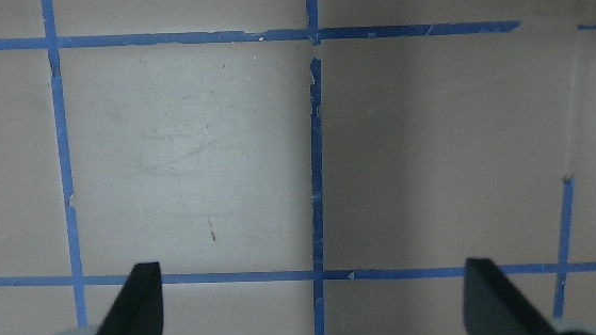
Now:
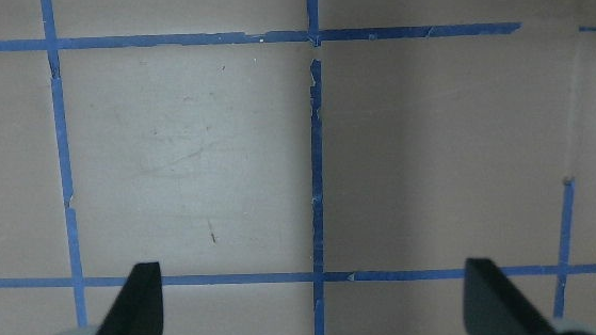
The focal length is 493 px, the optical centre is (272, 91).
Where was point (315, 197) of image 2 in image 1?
[314, 196]
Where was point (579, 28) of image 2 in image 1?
[578, 26]
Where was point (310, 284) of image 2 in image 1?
[310, 282]
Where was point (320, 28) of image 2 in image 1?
[319, 26]
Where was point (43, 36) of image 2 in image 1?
[43, 35]
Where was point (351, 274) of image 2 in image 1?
[351, 272]
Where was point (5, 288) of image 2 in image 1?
[5, 287]
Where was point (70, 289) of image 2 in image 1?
[70, 288]
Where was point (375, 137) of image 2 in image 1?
[375, 135]
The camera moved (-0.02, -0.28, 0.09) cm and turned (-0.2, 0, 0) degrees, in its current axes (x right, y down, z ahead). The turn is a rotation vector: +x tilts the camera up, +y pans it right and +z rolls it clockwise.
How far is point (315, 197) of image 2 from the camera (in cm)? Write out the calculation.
Match in image 1: (314, 196)
Lens distortion: small
Corrected for the turn = (314, 196) rotated by (0.2, 0, 0) degrees = (314, 194)
Disparity in y = 194 - 197 = -3 px, too small to triangulate
Depth by eye ≈ 48.0 cm
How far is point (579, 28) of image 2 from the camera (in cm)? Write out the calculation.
Match in image 1: (578, 26)
Lens distortion: small
Corrected for the turn = (578, 26) rotated by (0.2, 0, 0) degrees = (578, 24)
Disparity in y = 24 - 28 = -4 px, too small to triangulate
Depth by eye ≈ 44.7 cm
